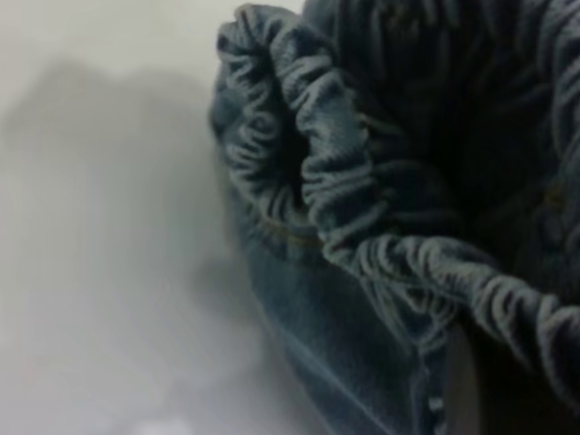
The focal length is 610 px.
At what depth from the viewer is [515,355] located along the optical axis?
11.0 cm

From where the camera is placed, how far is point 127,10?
10.25 inches

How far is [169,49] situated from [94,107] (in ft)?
0.14

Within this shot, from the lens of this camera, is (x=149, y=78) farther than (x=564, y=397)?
Yes

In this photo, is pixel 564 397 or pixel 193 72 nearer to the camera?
pixel 564 397

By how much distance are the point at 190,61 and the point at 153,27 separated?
2.0 cm

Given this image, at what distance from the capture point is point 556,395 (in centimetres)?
10.2

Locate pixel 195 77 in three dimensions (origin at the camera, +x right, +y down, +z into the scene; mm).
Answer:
(-41, -60, 263)

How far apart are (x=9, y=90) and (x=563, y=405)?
208mm

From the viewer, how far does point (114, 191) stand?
23.2 centimetres

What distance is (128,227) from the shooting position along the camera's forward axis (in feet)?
0.77

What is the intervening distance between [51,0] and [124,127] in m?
0.06

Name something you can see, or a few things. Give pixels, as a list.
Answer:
- waistband [359,201]

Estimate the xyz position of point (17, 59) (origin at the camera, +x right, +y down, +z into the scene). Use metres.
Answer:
(-0.102, -0.059, 0.231)

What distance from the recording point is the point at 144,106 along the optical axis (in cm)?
24.6

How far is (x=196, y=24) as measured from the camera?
27.2 cm

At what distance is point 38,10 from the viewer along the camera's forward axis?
240mm

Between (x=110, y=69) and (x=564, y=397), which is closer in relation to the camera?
(x=564, y=397)
